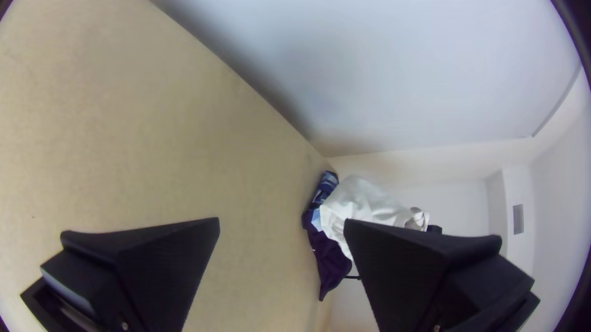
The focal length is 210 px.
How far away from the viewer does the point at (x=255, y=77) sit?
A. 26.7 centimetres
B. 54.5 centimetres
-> B.
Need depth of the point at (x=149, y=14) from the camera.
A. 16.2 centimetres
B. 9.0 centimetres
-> A.
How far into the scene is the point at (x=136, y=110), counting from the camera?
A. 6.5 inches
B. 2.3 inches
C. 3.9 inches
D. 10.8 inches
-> A.
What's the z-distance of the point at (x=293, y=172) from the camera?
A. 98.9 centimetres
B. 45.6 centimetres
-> B.
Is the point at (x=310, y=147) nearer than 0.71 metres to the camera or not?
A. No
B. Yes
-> B.
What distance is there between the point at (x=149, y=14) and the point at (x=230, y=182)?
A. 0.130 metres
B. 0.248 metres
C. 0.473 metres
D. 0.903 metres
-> B.
